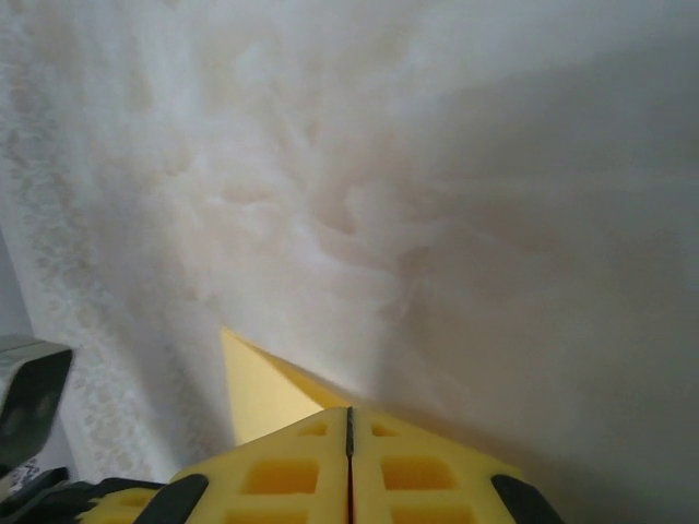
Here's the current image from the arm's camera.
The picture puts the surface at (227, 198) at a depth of five inches.
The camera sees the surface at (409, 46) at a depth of three inches.
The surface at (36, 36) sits eight inches from the camera.
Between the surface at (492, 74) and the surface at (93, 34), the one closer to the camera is the surface at (492, 74).
